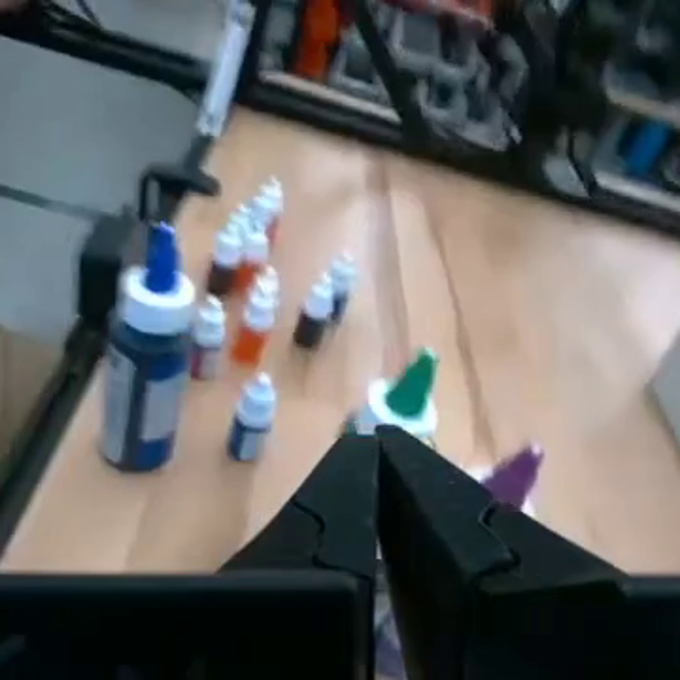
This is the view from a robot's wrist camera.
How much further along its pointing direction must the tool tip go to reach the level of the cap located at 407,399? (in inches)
3.9
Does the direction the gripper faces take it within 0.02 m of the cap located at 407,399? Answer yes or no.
No
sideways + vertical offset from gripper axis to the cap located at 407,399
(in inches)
right 0.9, down 1.5
